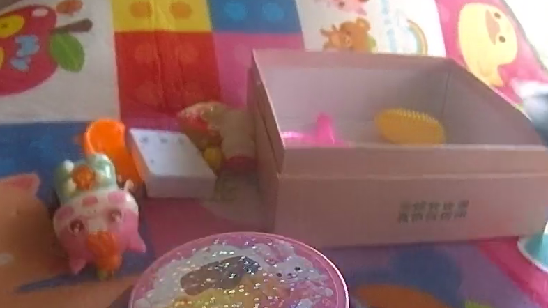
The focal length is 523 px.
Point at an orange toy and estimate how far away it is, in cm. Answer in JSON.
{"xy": [108, 138], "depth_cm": 36.0}
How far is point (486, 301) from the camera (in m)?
0.269
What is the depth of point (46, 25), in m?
0.463
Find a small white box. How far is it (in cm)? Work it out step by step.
Pixel: (167, 163)
Opposite edges: (136, 162), (208, 164)
Size in the image = √((208 - 136)² + (164 - 162)²) = 72 px
Real size ≈ 5.1 cm
Depth = focal length · real size / size in the image = 523 · 5.1 / 72 = 37.0 cm
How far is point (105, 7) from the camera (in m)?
0.487
